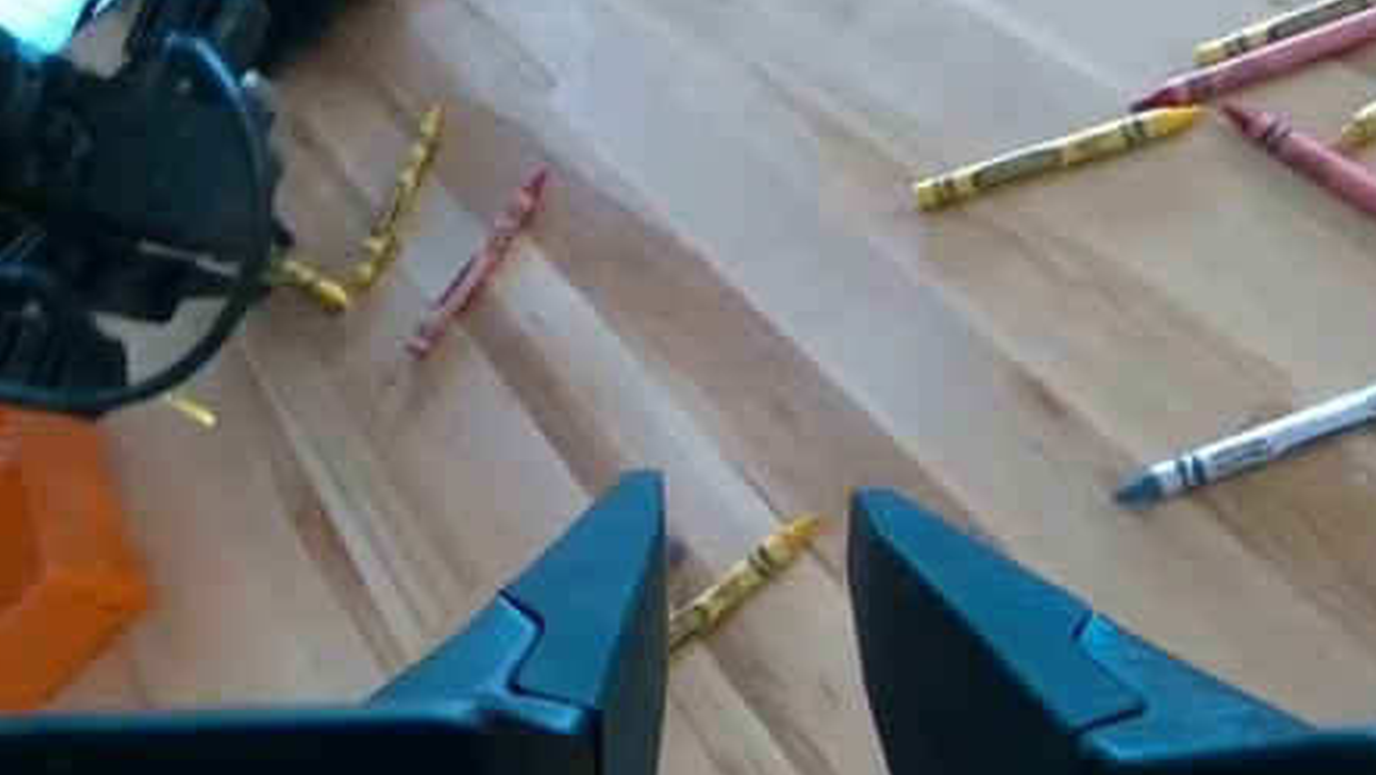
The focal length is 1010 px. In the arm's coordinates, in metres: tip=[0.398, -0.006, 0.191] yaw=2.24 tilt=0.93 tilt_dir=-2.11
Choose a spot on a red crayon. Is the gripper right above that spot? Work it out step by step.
Red crayon: at (1309, 157)
Going straight down, the gripper lands at: (1053, 734)
Gap right in the picture: about 0.099 m
Gap up in the picture: about 0.153 m
Picture right, in the arm's axes = (cos(yaw), sin(yaw)) = (cos(2.24), sin(2.24)) = (-0.620, 0.784)
Picture up, in the arm's axes = (-sin(yaw), cos(yaw)) = (-0.784, -0.620)
Move = gap right * picture right + gap up * picture up = 0.099 * (-0.620, 0.784) + 0.153 * (-0.784, -0.620) = (-0.181, -0.017) m
Target = tip + move = (0.398, -0.006) + (-0.181, -0.017) = (0.217, -0.023) m
Distance to move = sqrt((-0.181)^2 + (-0.017)^2) = 0.182 m
Lined up (within 0.02 m)? 0.182 >= 0.02, so no
